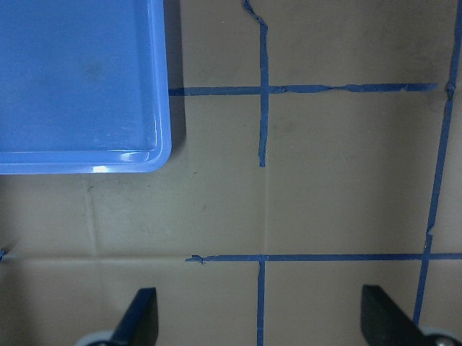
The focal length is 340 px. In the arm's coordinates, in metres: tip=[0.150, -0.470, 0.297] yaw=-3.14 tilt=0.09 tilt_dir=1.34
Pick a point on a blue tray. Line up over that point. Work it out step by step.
Blue tray: pixel (84, 86)
Going straight down, the gripper lands at: (246, 172)
Error right in the picture ≈ -0.208 m
Error up in the picture ≈ 0.117 m
Picture right, in the arm's axes = (cos(yaw), sin(yaw)) = (cos(-3.14), sin(-3.14)) = (-1.000, -0.002)
Picture up, in the arm's axes = (-sin(yaw), cos(yaw)) = (0.002, -1.000)
Move = error right * picture right + error up * picture up = -0.208 * (-1.000, -0.002) + 0.117 * (0.002, -1.000) = (0.208, -0.117) m
New position = tip + move = (0.150, -0.470) + (0.208, -0.117) = (0.358, -0.587) m
Distance to move = sqrt(0.208^2 + (-0.117)^2) = 0.239 m
Lined up before moving (within 0.02 m)? 0.239 >= 0.02, so no
